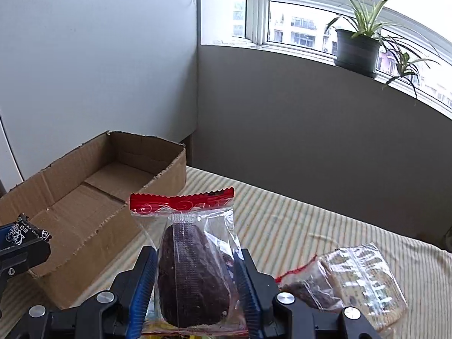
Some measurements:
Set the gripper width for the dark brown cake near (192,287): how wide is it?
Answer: 2.9 centimetres
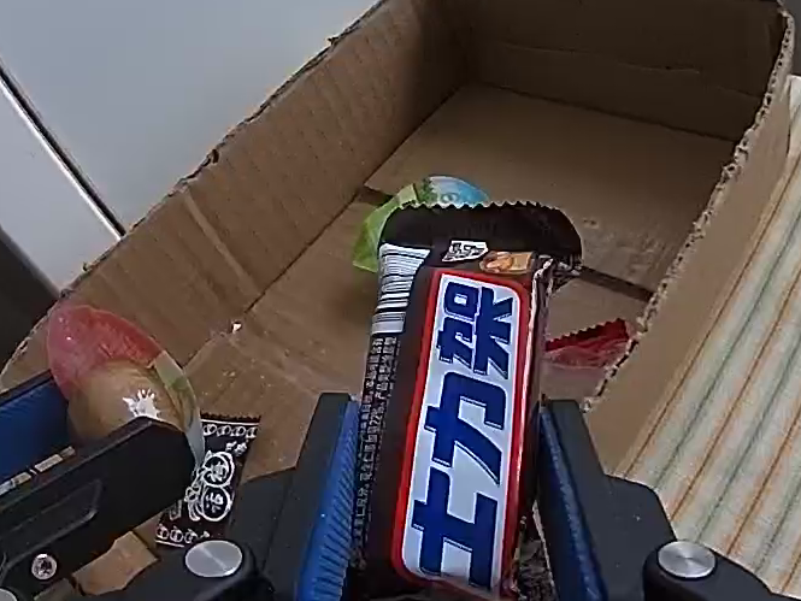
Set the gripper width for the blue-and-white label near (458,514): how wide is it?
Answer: 1.6 centimetres
